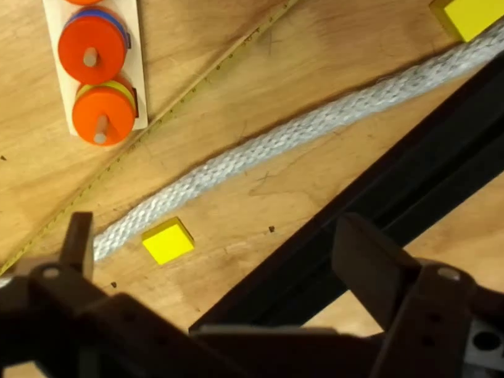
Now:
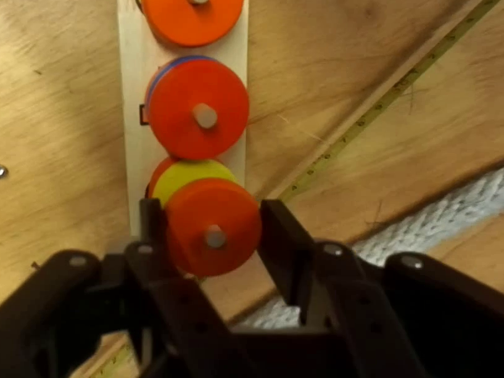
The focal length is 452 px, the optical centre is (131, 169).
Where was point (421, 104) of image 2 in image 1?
[277, 51]
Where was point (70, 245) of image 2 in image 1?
[25, 145]
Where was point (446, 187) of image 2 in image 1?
[294, 113]
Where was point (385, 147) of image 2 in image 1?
[249, 82]
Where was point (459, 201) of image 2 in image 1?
[297, 124]
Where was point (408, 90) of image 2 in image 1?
[267, 40]
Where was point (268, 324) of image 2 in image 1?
[160, 202]
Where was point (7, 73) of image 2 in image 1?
out of view
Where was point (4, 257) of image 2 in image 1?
out of view
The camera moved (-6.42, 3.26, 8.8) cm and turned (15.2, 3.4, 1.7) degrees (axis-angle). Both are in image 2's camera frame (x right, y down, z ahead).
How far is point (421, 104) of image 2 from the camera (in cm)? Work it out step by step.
Same point in image 1: (277, 51)
Lens distortion: small
With the camera's turn undone = (277, 51) rotated by (-15.2, -3.4, -1.7) degrees = (242, 171)
Disparity in x = 242 - 421 = -179 px
Pixels from centre = 242 - 131 = 111 px
Depth = (focal length * move right - pixels from centre * move ahead) / disparity = (452 * (-6.42) - 111 * 8.8) / (-179) = (-2901.84 - 976.8) / (-179) = -3878.64 / (-179) = 21.7 cm
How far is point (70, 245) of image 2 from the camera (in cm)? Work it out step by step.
Same point in image 1: (25, 145)
Lens distortion: small
With the camera's turn undone = (25, 145) rotated by (-15.2, -3.4, -1.7) degrees = (-6, 271)
Disparity in x = -6 - 70 = -76 px
Pixels from centre = -6 - 131 = -137 px
Depth = (focal length * move right - pixels from centre * move ahead) / disparity = (452 * (-6.42) - (-137) * 8.8) / (-76) = (-2901.84 - (-1205.6)) / (-76) = -1696.24 / (-76) = 22.3 cm
